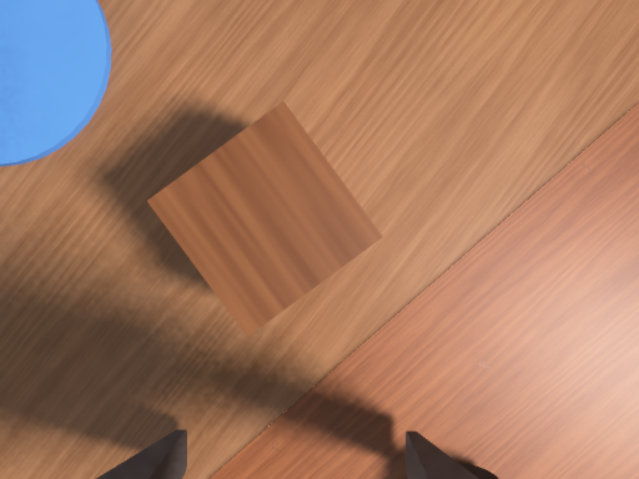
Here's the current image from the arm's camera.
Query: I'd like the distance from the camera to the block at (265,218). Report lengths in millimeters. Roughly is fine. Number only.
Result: 121
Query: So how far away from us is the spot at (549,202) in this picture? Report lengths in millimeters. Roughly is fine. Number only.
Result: 168
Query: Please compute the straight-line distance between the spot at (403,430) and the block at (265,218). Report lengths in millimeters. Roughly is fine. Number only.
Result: 102
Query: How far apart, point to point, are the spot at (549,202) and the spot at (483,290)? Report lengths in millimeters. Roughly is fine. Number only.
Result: 42
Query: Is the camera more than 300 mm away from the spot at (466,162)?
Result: No.
